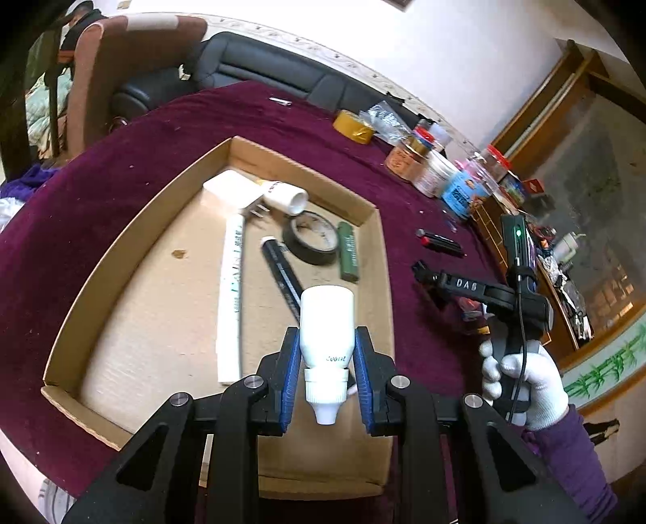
By my estimate, pixel [307, 96] is 1187 millimetres from the camera.
By my estimate, pixel [168, 327] is 138 millimetres from the camera.
By my estimate, pixel [437, 357] is 253 millimetres from the camera.
